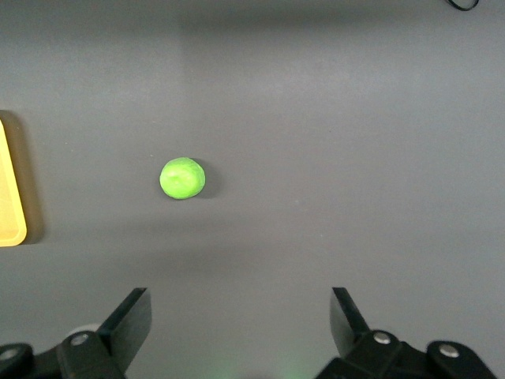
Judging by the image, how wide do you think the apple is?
Just about 8.0 cm.

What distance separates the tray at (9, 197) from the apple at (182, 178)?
Best guess: 36.9 cm.

